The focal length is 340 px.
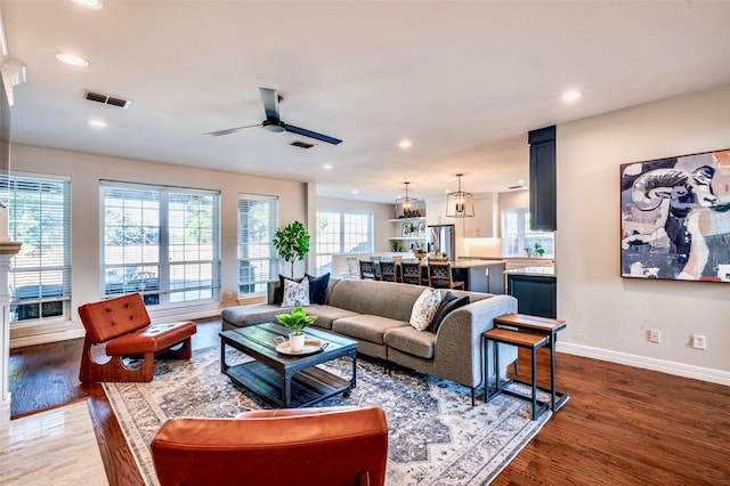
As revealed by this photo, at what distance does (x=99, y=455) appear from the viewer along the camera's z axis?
216 centimetres

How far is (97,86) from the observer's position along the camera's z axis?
2.91 m

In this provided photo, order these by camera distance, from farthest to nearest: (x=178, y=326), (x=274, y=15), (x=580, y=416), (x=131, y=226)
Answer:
(x=131, y=226), (x=178, y=326), (x=580, y=416), (x=274, y=15)

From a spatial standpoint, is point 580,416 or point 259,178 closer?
point 580,416

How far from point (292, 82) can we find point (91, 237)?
14.3ft

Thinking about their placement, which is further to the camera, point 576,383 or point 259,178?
point 259,178

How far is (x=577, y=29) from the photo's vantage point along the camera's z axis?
7.15 ft

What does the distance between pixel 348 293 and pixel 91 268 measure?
155 inches

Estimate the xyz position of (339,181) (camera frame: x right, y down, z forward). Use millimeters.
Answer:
(-575, -1366, 7508)

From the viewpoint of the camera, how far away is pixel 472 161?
18.5 ft

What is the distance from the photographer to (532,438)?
2.26m

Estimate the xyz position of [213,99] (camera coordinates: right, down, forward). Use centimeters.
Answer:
(-144, -137, 321)

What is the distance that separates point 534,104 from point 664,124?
1289 millimetres

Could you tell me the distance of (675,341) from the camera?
129 inches

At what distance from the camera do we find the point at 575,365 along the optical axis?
354cm

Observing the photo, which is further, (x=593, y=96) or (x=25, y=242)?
(x=25, y=242)

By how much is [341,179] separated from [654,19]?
564 centimetres

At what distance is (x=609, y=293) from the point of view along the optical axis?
3639 mm

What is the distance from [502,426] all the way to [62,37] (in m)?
4.03

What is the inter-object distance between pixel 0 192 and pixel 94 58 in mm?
1259

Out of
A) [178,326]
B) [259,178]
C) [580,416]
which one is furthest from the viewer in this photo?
[259,178]

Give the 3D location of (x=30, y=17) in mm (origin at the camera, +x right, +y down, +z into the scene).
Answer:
(-2044, -1375, 2047)

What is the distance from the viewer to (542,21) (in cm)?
210
